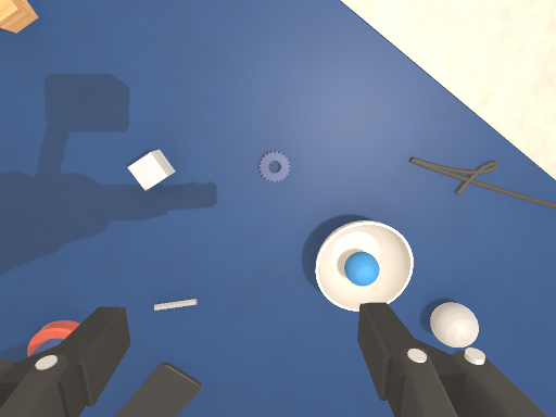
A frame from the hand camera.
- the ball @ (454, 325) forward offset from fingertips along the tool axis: 254 millimeters
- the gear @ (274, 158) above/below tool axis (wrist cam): up: 19 millimeters
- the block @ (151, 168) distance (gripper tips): 298 millimeters
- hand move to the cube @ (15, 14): left: 245 millimeters, up: 165 millimeters and forward: 277 millimeters
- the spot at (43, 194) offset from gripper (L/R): left: 270 millimeters
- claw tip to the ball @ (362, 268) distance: 304 millimeters
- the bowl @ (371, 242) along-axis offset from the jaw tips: 299 millimeters
